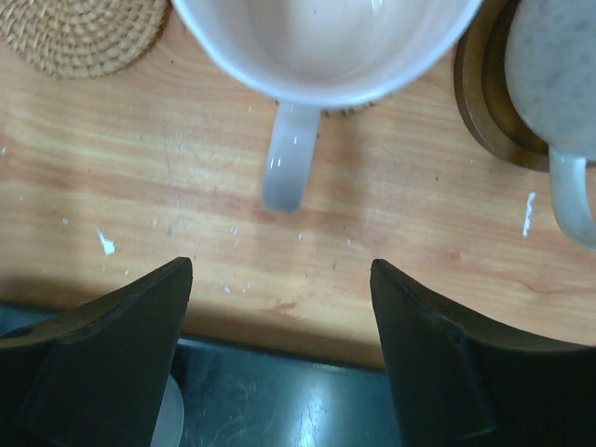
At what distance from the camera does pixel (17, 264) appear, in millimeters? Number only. 230
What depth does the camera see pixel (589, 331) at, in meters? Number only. 0.23
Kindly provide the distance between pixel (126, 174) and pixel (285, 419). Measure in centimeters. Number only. 20
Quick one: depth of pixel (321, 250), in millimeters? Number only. 219
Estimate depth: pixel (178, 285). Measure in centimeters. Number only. 13
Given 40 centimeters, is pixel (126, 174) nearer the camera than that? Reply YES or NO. YES
